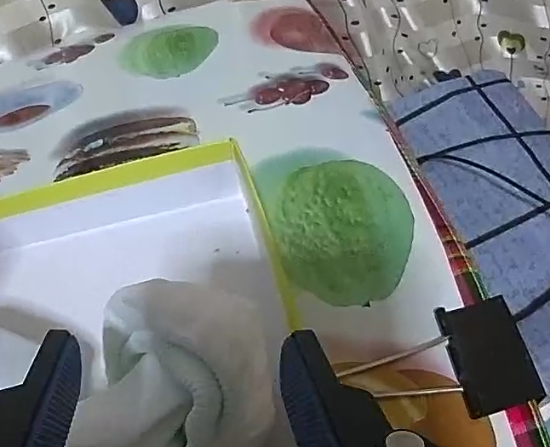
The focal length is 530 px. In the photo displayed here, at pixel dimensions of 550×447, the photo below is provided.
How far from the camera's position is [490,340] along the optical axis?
192 mm

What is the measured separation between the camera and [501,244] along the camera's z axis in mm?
448

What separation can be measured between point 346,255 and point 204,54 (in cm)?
22.8

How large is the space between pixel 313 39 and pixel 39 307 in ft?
0.918

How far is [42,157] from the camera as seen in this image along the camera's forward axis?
32.4cm

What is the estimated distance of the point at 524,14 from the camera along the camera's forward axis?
54.2cm

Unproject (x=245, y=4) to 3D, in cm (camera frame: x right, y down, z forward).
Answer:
(-2.1, -19.9, 45.0)

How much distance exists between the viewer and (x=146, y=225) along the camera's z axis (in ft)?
0.842

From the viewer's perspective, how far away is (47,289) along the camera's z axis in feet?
0.761

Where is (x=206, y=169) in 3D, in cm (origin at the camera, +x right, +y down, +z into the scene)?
(-3.3, -2.6, 25.2)

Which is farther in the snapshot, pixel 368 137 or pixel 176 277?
pixel 368 137

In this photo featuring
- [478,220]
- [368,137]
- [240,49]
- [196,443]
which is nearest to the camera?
[196,443]

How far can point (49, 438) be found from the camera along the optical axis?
8.4 cm

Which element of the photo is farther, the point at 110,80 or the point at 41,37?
the point at 41,37

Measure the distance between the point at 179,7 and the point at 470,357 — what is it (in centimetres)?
44.5

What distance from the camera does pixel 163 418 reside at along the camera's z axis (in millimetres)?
128

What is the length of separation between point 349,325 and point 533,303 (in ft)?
0.934

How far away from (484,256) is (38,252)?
0.366m

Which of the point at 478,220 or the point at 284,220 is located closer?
the point at 284,220

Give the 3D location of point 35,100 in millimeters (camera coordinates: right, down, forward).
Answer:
(-193, -101, 387)

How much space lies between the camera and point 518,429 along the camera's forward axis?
16.4 centimetres

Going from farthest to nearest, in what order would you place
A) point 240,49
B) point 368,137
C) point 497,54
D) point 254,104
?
point 497,54
point 240,49
point 254,104
point 368,137

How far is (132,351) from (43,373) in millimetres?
44
